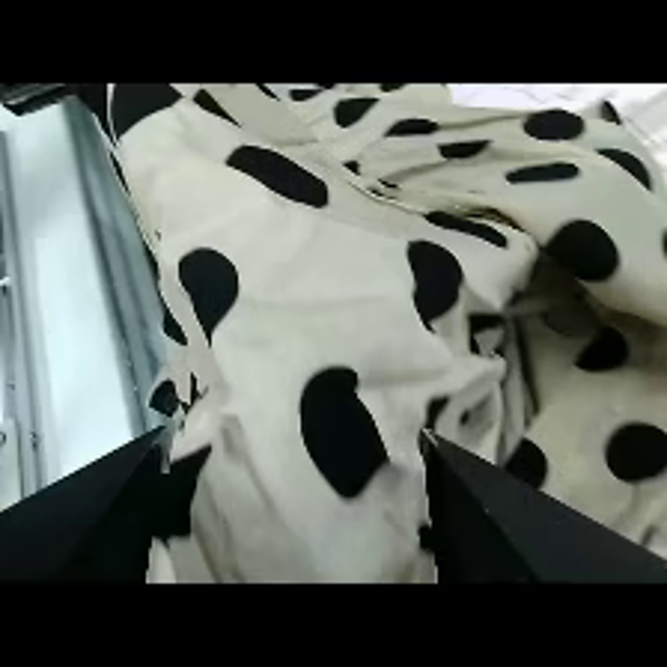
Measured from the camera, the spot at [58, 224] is 0.67 meters away.
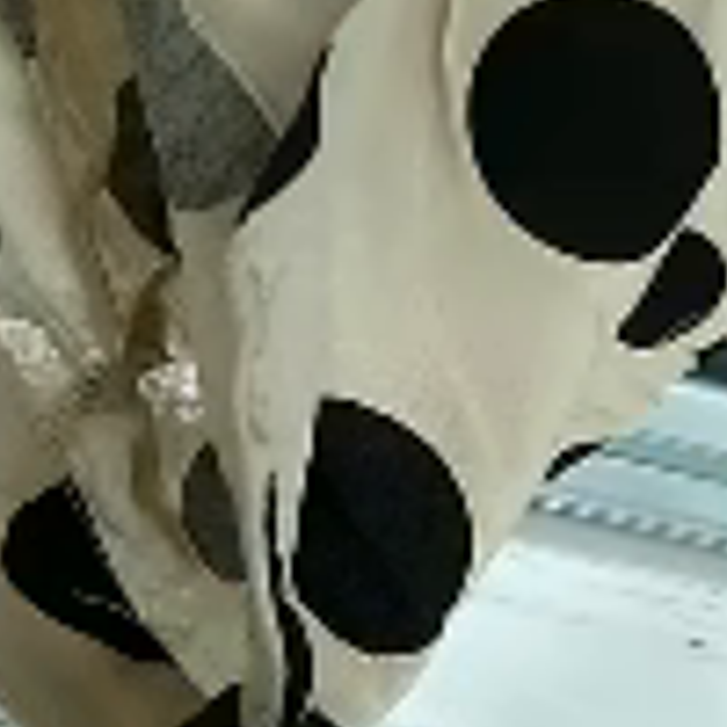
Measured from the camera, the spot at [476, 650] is 0.39 meters away.
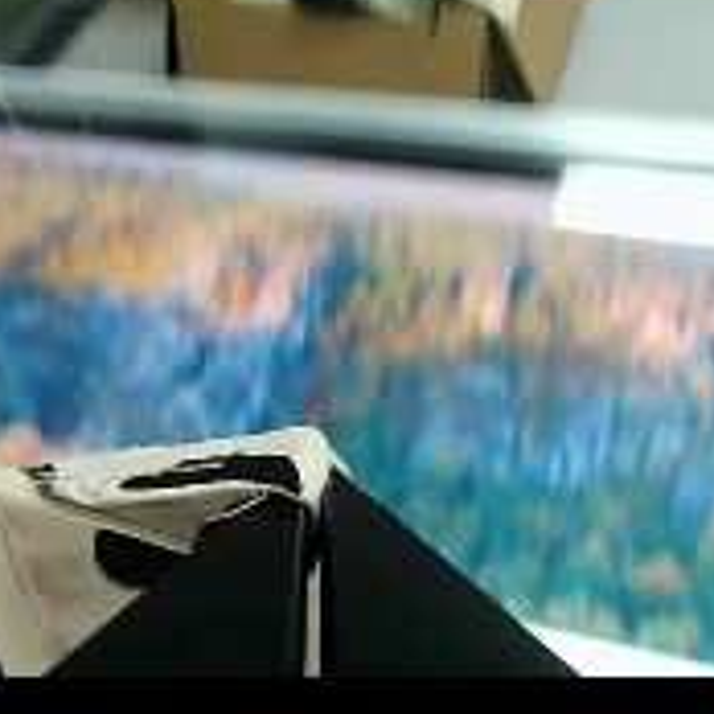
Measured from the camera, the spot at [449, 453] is 0.67 meters away.
